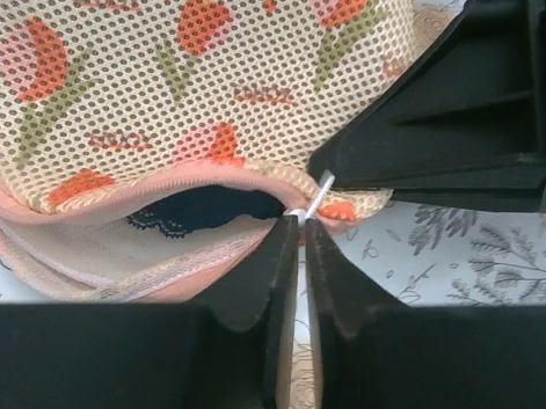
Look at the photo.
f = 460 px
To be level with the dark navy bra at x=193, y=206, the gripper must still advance 2.1cm.
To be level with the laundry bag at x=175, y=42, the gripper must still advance 6.1cm.
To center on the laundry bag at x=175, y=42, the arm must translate left.
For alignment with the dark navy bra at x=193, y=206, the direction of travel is left.
